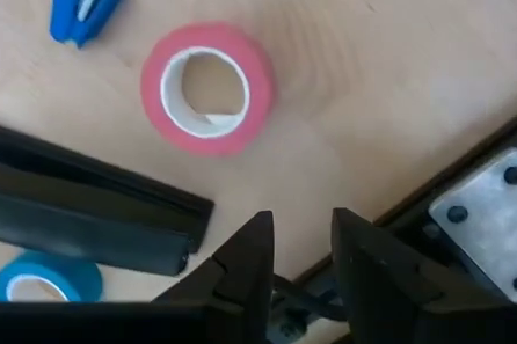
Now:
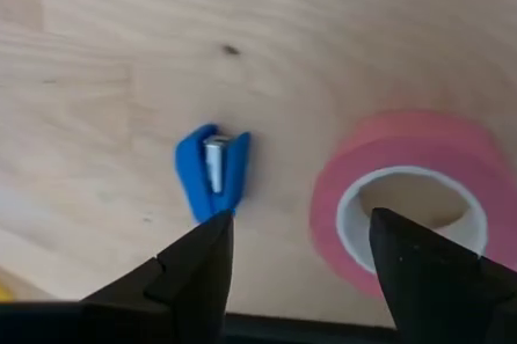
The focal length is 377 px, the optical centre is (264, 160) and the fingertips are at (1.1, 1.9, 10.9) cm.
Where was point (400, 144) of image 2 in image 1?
[220, 35]
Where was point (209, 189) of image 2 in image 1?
[74, 13]
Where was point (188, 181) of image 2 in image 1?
out of view
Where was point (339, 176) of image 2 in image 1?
[175, 43]
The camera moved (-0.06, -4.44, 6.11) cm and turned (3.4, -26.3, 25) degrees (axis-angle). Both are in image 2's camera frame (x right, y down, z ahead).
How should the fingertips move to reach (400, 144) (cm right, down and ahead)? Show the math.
In image 1: (220, 35)
Lens distortion: small
Corrected for the turn = (220, 35) rotated by (-3.4, 26.3, -25) degrees = (346, 49)
Disparity in y = 49 − 144 = -95 px
Pixels from centre = 49 − 160 = -111 px
Depth = (focal length × move down − pixels from centre × move ahead) / disparity = (377 × (-4.44) − (-111) × 6.11) / (-95) = (-1673.88 − (-678.21)) / (-95) = -995.67 / (-95) = 10.5 cm
Right of the camera = (x − centre x) × depth / focal length = (400 − 264) × 10.5 / 377 = 3.8 cm
Down from the camera = (y − centre y) × depth / focal length = (144 − 160) × 10.5 / 377 = -0.4 cm
Offset = (right, down, depth) − fingertips = (3.8, -0.4, 10.5) − (1.1, 1.9, 10.9) = (2.7, -2.3, -0.4) cm
Between the fingers? no
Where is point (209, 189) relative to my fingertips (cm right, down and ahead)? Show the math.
In image 1: (74, 13)
Lens distortion: small
Corrected for the turn = (74, 13) rotated by (-3.4, 26.3, -25) degrees = (226, 101)
Disparity in y = 101 − 189 = -88 px
Pixels from centre = 101 − 160 = -59 px
Depth = (focal length × move down − pixels from centre × move ahead) / disparity = (377 × (-4.44) − (-59) × 6.11) / (-88) = (-1673.88 − (-360.49)) / (-88) = -1313.39 / (-88) = 14.9 cm
Right of the camera = (x − centre x) × depth / focal length = (209 − 264) × 14.9 / 377 = -2.2 cm
Down from the camera = (y − centre y) × depth / focal length = (189 − 160) × 14.9 / 377 = 1.1 cm
Offset = (right, down, depth) − fingertips = (-2.2, 1.1, 14.9) − (1.1, 1.9, 10.9) = (-3.3, -0.8, 4.0) cm
Between the fingers? no
